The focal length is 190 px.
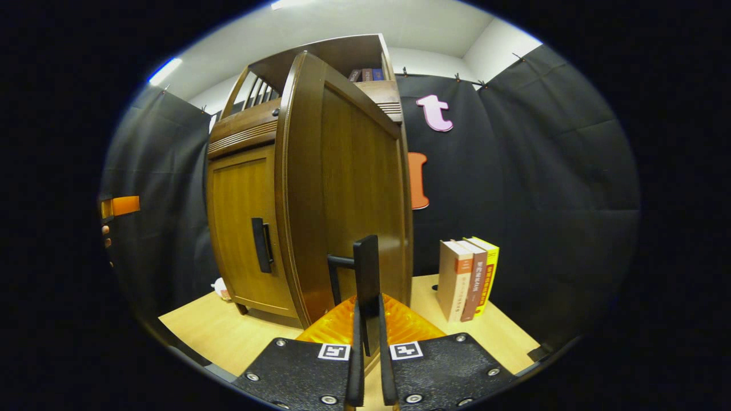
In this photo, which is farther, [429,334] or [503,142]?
[503,142]

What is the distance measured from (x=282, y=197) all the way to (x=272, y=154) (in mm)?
337

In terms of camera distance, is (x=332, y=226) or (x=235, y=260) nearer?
(x=332, y=226)

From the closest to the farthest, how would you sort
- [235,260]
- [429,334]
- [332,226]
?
[429,334] < [332,226] < [235,260]

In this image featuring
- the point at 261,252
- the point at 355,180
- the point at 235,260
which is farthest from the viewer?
the point at 235,260

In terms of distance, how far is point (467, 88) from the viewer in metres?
0.861

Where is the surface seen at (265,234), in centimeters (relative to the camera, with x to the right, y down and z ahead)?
(-24.7, 6.8, 39.2)

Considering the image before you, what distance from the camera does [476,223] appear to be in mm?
876

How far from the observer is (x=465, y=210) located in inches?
34.76

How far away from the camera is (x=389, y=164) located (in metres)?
0.330

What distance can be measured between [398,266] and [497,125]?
1.169 meters

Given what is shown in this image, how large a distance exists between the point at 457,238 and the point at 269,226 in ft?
2.929

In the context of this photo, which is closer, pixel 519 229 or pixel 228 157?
pixel 228 157

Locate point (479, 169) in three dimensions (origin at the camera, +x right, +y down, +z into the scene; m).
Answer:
(0.634, -0.260, 0.866)

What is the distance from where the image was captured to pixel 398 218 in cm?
35.7

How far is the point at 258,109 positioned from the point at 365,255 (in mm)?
525

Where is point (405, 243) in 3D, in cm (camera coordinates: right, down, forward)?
(8.3, 8.3, 38.3)

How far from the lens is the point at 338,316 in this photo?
101 millimetres

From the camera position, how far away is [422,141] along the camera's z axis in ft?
2.911

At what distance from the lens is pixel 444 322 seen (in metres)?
0.448

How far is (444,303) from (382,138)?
61.4 centimetres

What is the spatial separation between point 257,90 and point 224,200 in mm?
669

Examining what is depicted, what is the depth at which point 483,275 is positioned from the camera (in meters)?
0.395
